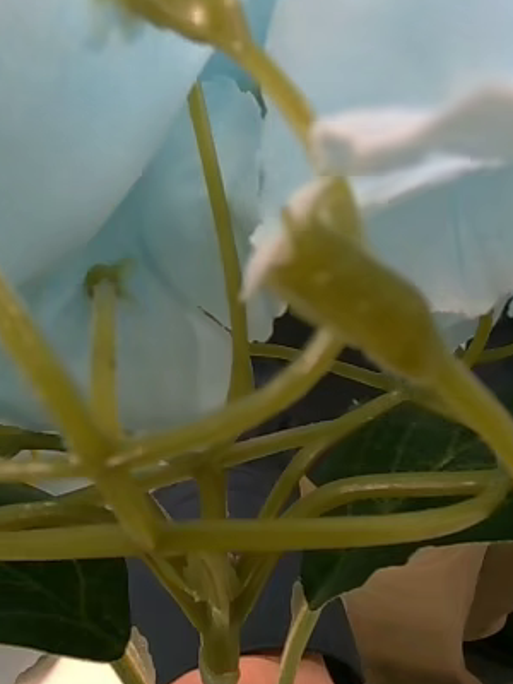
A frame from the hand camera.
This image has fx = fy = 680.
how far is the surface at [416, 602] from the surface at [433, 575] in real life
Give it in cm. 2.8 centimeters
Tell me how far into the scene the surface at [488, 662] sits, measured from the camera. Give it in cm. 122.2 centimeters
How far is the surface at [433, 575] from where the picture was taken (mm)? 526 millimeters
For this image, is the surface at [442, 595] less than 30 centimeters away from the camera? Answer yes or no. No
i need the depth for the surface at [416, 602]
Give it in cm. 53.1 centimeters
